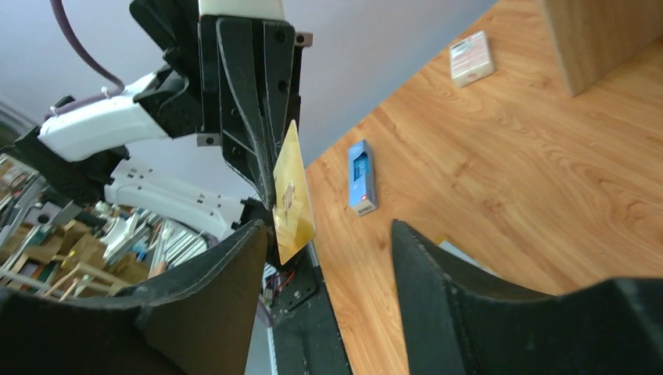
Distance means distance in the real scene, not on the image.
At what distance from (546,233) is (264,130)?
345 mm

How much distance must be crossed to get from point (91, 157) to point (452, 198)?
1.678 ft

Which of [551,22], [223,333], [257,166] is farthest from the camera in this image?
[551,22]

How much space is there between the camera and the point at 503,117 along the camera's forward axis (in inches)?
20.34

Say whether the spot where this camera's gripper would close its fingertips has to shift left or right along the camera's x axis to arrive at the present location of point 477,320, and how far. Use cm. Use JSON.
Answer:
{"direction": "right", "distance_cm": 3.2}

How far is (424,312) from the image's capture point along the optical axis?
0.294ft

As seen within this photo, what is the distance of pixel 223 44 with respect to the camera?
211 millimetres

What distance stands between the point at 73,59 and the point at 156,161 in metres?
0.251

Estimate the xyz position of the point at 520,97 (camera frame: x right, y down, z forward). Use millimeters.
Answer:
(300, -138, 519)

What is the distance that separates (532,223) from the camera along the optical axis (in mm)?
396

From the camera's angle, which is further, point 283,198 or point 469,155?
point 469,155

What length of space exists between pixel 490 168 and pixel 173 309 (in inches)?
19.49

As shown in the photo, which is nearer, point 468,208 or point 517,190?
point 517,190

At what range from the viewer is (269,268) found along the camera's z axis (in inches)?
25.93

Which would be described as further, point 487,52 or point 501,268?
point 487,52

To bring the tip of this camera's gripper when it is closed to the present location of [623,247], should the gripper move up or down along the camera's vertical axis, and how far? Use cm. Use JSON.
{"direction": "down", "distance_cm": 4.3}

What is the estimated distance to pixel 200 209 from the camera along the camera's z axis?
512 mm

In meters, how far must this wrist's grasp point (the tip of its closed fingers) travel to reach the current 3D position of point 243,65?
0.126

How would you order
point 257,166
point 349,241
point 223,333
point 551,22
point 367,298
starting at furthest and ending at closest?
point 349,241 → point 367,298 → point 551,22 → point 257,166 → point 223,333

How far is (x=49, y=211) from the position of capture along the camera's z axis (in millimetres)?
830

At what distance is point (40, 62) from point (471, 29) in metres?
0.862

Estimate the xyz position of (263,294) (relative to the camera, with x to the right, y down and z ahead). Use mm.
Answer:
(-122, 204, 629)

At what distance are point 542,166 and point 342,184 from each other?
0.356 m

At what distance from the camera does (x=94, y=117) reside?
37.6 cm

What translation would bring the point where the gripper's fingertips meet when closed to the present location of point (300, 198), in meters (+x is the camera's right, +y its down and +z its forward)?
(-0.006, -0.012, 0.002)

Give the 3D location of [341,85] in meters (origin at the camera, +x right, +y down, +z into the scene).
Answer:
(0.031, -0.235, 0.787)

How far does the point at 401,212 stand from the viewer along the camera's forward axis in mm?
540
